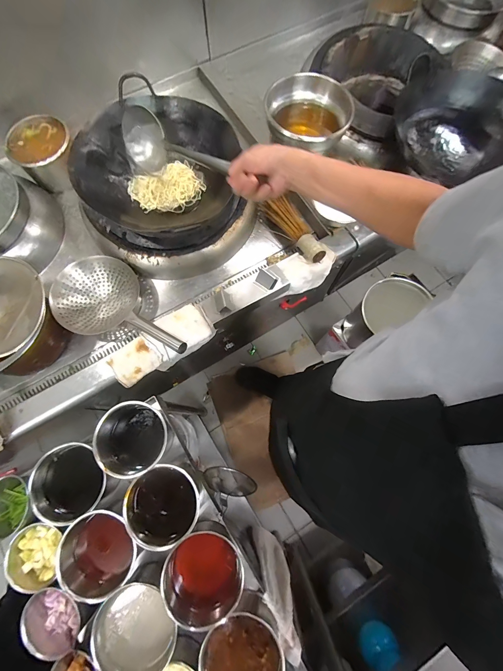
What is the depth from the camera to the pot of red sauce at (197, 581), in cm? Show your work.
Edge pixels: (202, 530), (201, 632)
True size parallel to the image plane ≈ 21.7 cm
Size in pixels = √((202 − 201)² + (632 − 530)²) = 102 px
Focal length ≈ 280 px
Depth = focal length × true size ÷ size in pixels = 280 × 21.7 ÷ 102 = 59.6 cm
